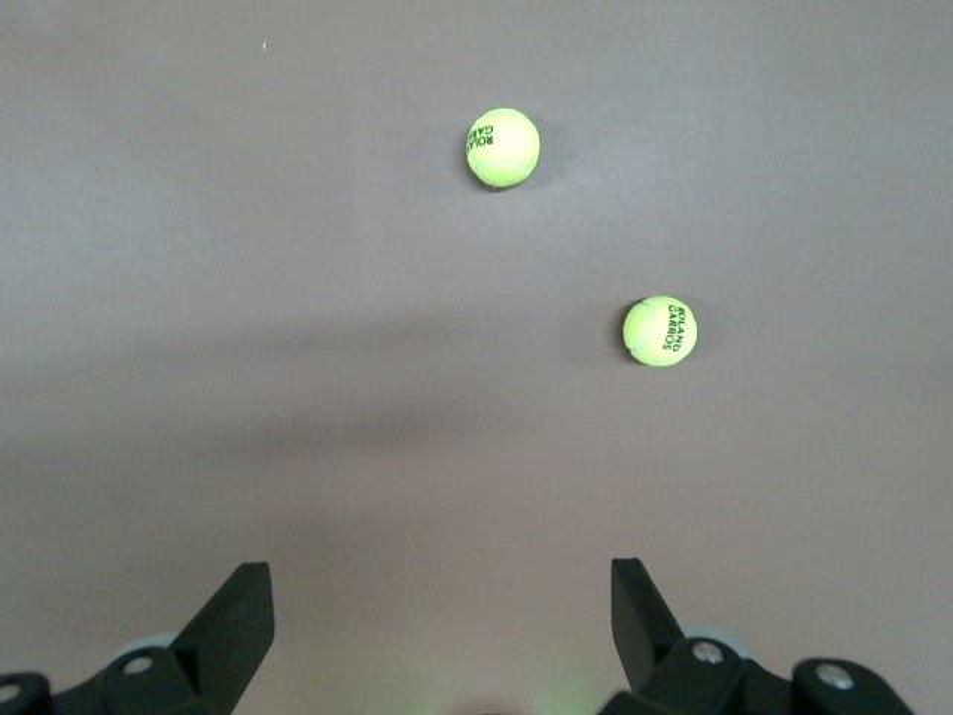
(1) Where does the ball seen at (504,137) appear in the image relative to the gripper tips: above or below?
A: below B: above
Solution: B
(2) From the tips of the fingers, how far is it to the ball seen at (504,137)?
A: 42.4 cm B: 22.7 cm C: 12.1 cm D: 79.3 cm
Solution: A
